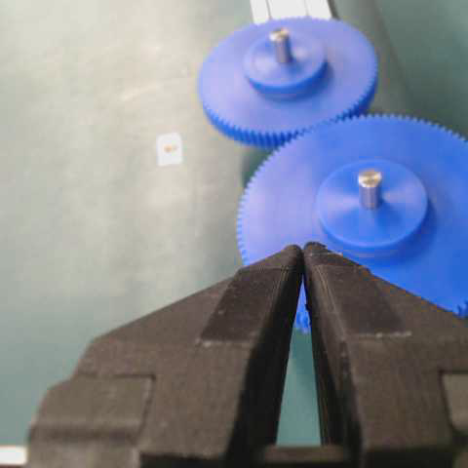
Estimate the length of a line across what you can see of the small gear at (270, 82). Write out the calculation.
True size ~ 12.2 cm
Edges: (204, 109), (369, 43)
Size in pixels = sqrt((369 - 204)**2 + (109 - 43)**2) = 178 px
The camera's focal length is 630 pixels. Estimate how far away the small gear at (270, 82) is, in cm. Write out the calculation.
Distance = focal length * true size / size in pixels = 630 * 12.2 / 178 = 43.2 cm
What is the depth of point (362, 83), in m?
0.407
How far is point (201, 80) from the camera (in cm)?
42.7
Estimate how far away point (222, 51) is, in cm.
44.7
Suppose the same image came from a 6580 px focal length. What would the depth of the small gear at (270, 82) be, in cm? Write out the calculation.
Distance = focal length * true size / size in pixels = 6580 * 12.2 / 178 = 451.0 cm
